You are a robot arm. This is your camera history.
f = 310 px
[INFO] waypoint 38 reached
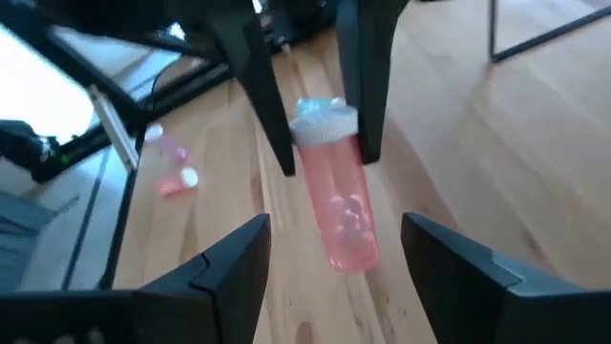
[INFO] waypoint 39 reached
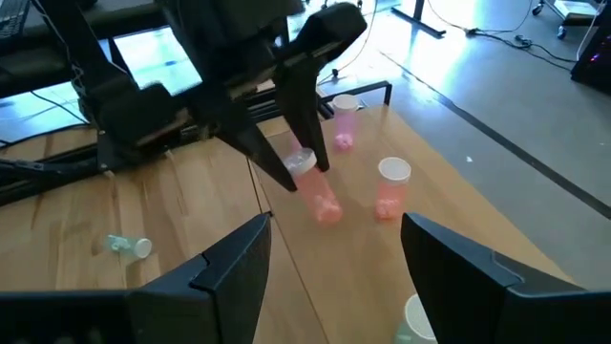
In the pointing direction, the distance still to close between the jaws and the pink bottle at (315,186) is 12 centimeters.
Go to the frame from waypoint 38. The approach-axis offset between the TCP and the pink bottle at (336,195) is 1 centimeter.
